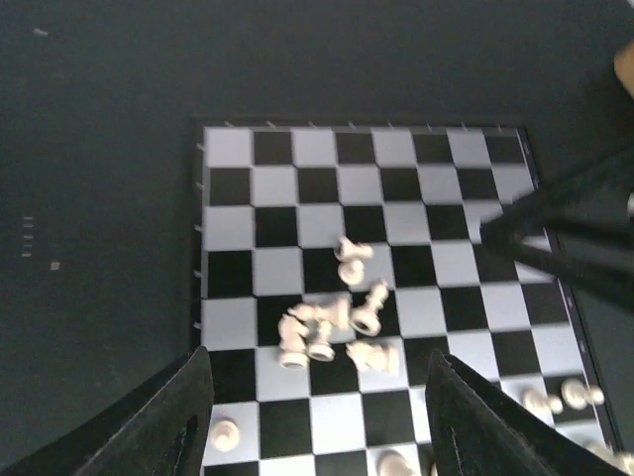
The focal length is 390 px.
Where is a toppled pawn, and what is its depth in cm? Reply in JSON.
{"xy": [364, 319], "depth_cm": 23.7}
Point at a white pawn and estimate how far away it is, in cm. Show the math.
Location: (578, 396)
Endpoints: (582, 383), (582, 409)
Span in the image = 409 - 383 = 26 px
Actual span: about 1.7 cm
Depth = focal length * actual span / span in the image = 390 * 1.7 / 26 = 25.5 cm
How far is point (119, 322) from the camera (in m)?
0.251
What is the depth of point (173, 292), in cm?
26.1
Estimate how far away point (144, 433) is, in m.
0.061
